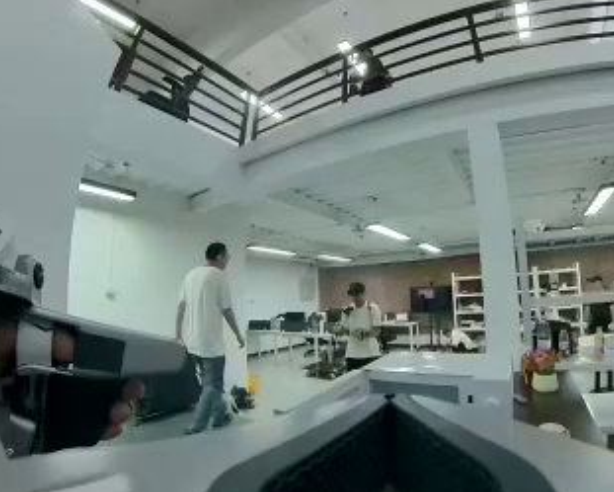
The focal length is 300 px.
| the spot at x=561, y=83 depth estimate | 125.8 cm |
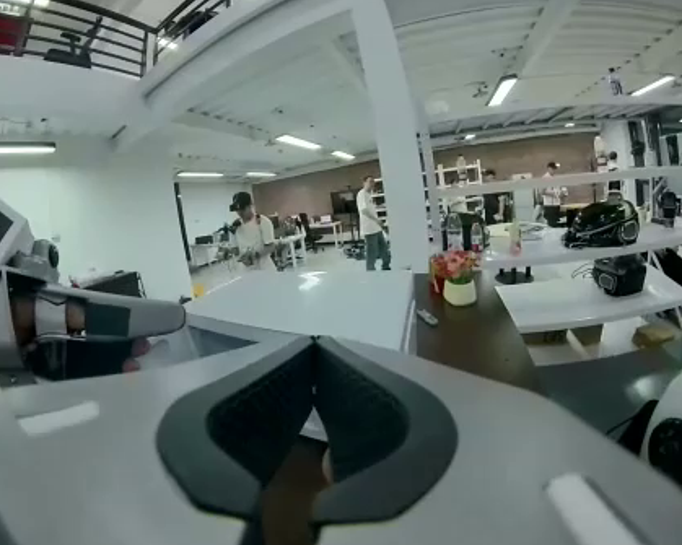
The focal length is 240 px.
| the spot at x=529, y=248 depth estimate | 128.6 cm |
